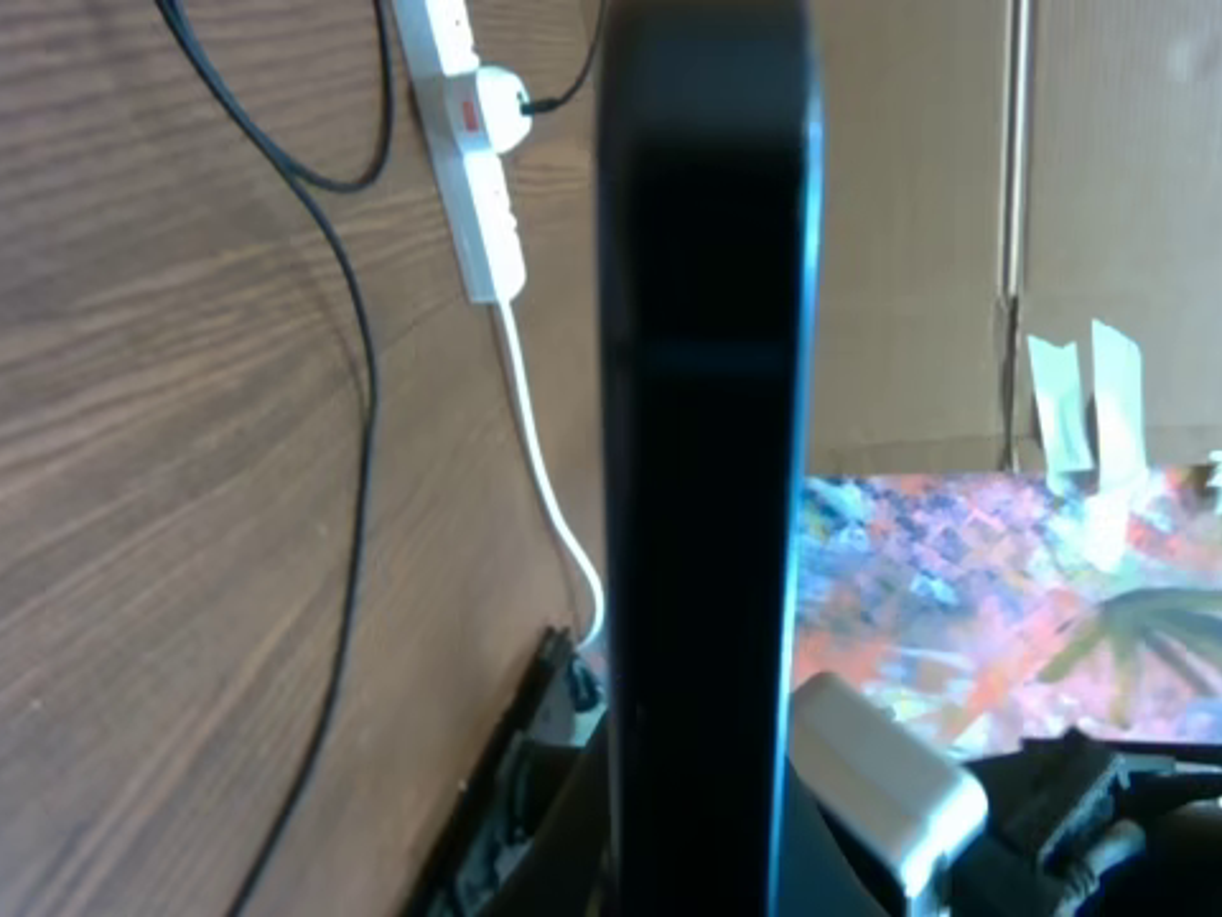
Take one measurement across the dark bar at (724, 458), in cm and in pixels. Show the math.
True size ≈ 1.3 cm
Edge pixels: (604, 458), (803, 458)
Apparent size = 803 - 604 = 199 px
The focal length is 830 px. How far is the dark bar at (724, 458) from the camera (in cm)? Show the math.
Depth = focal length * true size / apparent size = 830 * 1.3 / 199 = 5.4 cm
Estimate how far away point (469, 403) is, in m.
0.584
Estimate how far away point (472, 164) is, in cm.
54.5
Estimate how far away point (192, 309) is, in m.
0.344
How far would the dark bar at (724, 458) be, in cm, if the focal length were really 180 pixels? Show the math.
Depth = focal length * true size / apparent size = 180 * 1.3 / 199 = 1.2 cm
